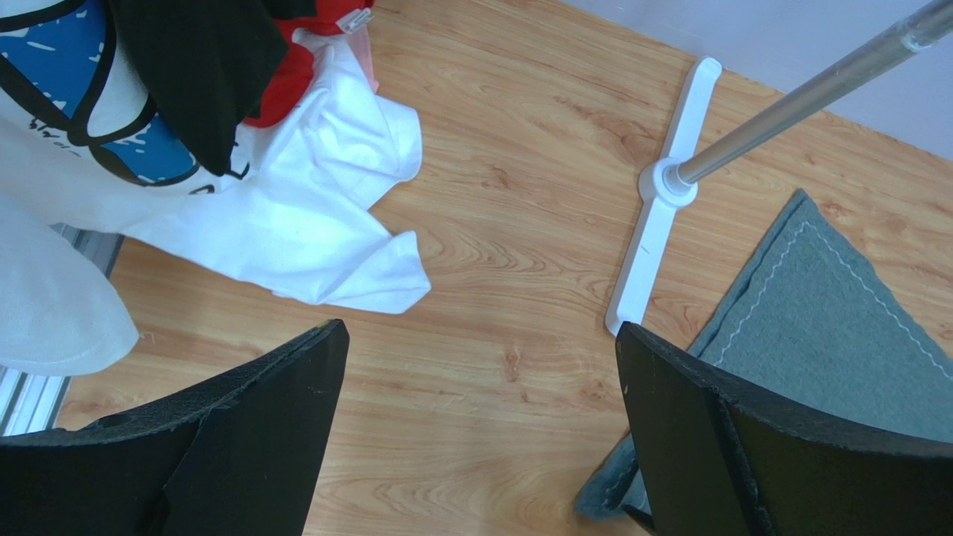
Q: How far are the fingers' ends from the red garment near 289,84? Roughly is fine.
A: around 11 in
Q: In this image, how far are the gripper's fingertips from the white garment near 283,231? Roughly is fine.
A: around 11 in
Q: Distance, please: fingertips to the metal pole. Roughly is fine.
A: around 13 in
